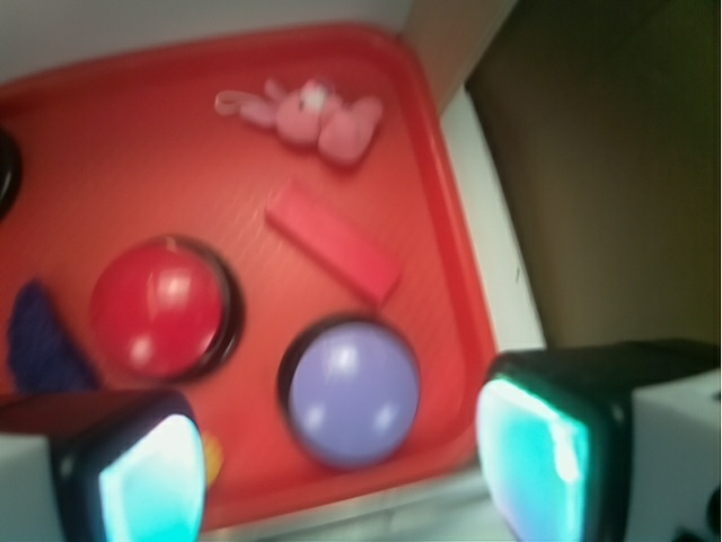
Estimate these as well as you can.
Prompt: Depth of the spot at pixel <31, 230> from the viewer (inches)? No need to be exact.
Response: The depth is 10in.

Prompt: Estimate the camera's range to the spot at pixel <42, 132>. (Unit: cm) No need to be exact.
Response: I'd say 25cm.

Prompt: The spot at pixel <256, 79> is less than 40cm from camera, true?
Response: yes

